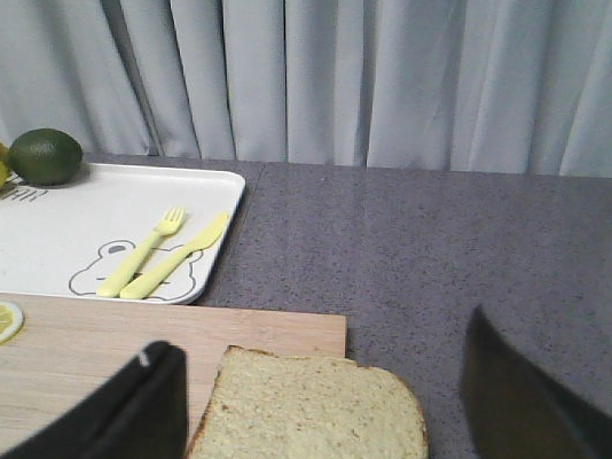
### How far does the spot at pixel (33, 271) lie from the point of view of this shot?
0.538 m

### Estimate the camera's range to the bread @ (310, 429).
0.351 m

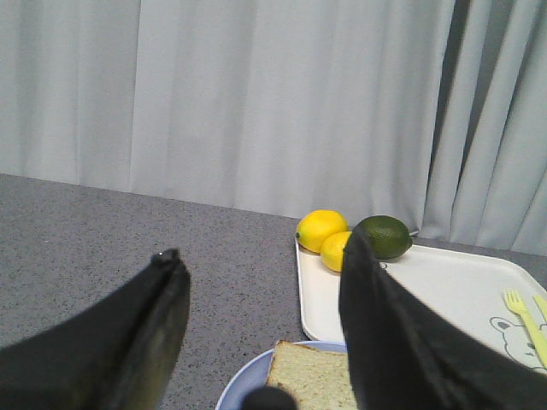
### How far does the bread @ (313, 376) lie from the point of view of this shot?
0.374 m

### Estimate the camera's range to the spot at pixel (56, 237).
0.583 m

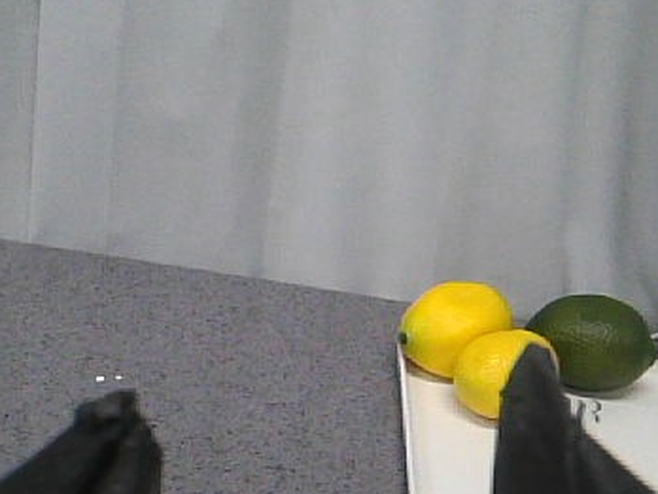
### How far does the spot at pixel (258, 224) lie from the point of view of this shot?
0.751 m

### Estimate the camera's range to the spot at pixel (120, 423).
0.103 m

